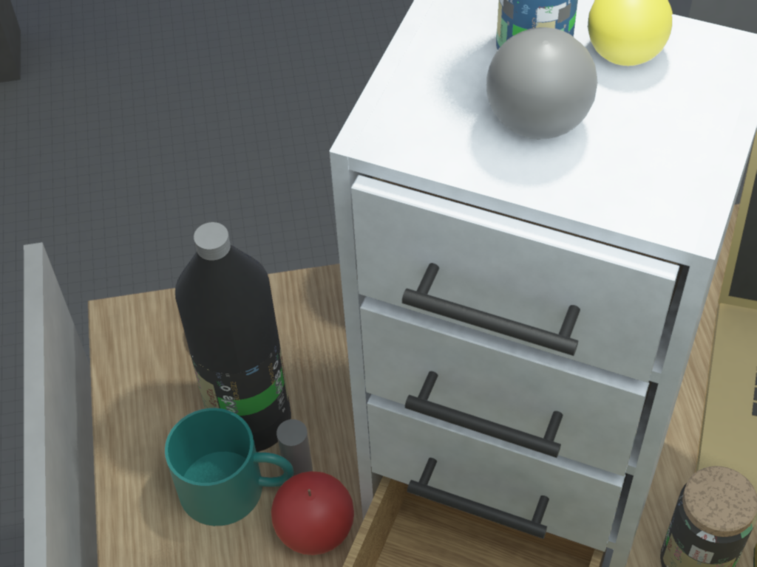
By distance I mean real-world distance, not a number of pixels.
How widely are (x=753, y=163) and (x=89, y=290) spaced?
151.0 cm

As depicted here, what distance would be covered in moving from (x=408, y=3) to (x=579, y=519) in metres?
2.092

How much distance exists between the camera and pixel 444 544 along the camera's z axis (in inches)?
50.18

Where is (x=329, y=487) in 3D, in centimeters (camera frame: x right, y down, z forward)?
(-4.7, 19.7, 125.4)

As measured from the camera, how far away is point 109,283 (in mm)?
2548

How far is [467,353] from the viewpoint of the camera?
95.8 cm

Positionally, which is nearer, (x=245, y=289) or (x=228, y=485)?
(x=245, y=289)

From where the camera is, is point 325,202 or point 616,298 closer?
point 616,298

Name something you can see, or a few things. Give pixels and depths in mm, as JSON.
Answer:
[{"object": "mug", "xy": [214, 458], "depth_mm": 1353}, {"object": "bottle", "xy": [233, 334], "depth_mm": 1184}]

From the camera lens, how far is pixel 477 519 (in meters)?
1.281

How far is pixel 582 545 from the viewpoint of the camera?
1239 mm

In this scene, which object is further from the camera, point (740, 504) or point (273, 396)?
point (273, 396)

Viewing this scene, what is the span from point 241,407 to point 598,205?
0.567 metres

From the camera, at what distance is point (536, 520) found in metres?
1.069

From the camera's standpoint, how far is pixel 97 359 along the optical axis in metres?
1.436

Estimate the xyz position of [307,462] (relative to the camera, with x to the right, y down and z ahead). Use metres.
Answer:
(-0.072, 0.181, 1.312)

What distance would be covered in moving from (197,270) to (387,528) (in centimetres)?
32.2

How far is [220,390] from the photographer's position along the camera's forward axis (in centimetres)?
126.3
